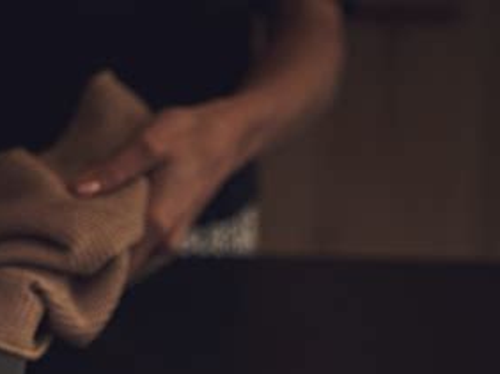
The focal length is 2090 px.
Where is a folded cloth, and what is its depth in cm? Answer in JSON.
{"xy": [55, 231], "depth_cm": 119.7}
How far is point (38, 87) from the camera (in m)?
1.463
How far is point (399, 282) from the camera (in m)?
1.460
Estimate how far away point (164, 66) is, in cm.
148.6
